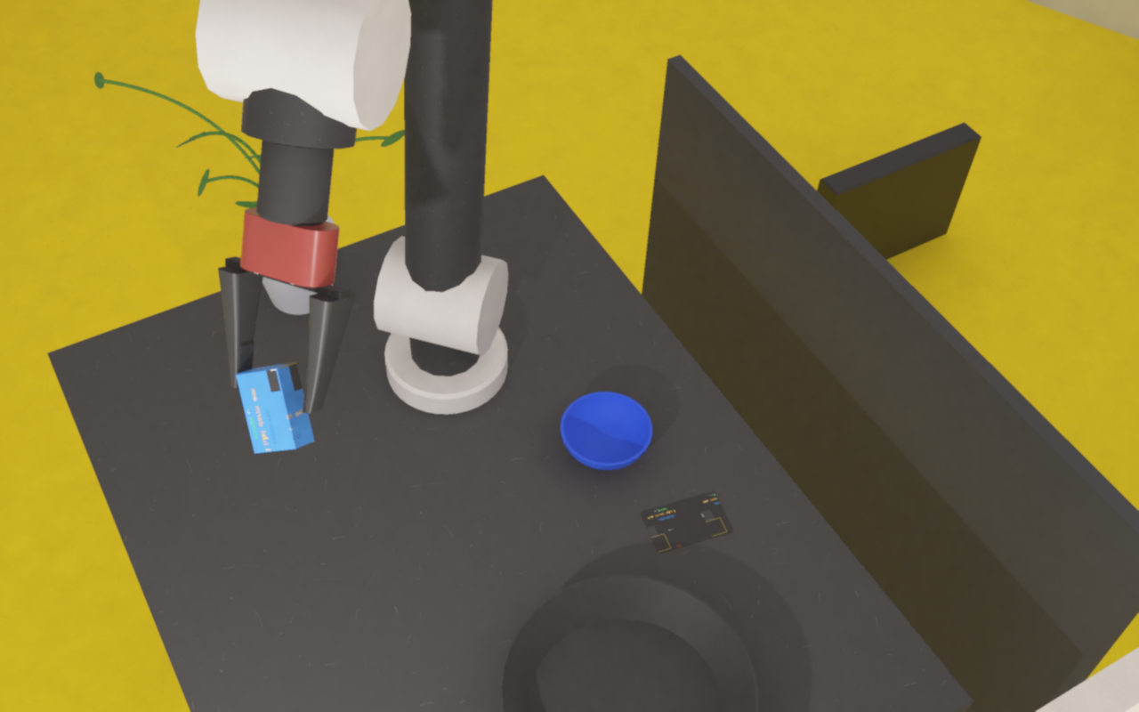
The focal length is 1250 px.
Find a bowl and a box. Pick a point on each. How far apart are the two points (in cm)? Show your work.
Bowl: at (606, 430), depth ≈ 139.4 cm
Box: at (275, 408), depth ≈ 95.2 cm
Offset in the image plane ≈ 26.9 cm
Depth offset = 139.4 - 95.2 = 44.2 cm
Distance = sqrt(offset in the image plane^2 + depth offset^2) = sqrt(26.9^2 + 44.2^2) = 51.7 cm
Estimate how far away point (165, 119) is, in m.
2.85
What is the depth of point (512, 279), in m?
1.54
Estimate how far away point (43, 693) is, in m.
1.96
